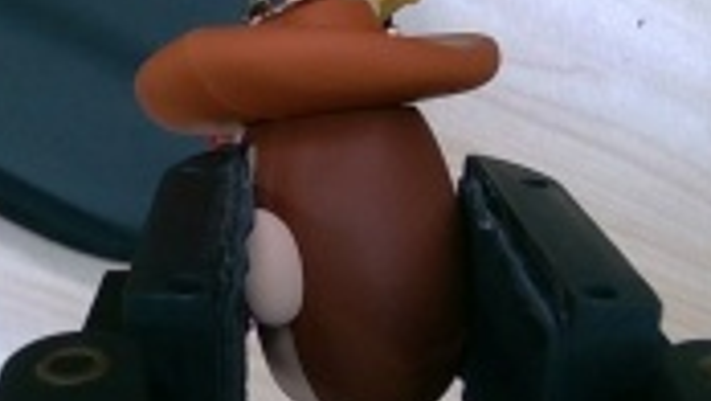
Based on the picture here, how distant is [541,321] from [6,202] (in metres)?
0.263

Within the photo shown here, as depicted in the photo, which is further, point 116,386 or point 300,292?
point 300,292

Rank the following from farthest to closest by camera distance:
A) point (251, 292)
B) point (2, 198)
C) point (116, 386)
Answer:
1. point (2, 198)
2. point (251, 292)
3. point (116, 386)

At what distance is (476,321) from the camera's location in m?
0.097

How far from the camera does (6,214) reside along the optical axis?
0.298 meters

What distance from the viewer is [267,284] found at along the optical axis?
9.2cm

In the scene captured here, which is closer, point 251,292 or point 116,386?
point 116,386

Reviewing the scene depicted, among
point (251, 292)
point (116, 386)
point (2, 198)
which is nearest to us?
point (116, 386)

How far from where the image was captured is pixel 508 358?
0.283 ft

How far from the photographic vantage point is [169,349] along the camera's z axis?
0.240 feet

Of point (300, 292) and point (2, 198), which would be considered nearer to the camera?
point (300, 292)

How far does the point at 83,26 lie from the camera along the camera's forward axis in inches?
11.93

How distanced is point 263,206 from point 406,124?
1.8cm

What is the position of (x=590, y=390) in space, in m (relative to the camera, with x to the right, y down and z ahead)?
(0.020, 0.016, 0.077)

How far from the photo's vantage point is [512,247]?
9.0 centimetres

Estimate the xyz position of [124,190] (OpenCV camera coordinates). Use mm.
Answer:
(-81, -4, 306)

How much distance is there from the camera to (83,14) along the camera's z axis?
0.994ft

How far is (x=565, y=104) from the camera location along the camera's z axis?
0.319 m

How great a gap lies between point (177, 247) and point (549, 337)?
3.3 centimetres

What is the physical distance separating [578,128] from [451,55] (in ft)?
0.778

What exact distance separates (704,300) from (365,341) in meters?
0.262

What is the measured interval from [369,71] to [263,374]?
0.768ft

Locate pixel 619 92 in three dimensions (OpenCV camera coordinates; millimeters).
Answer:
(92, -38, 320)
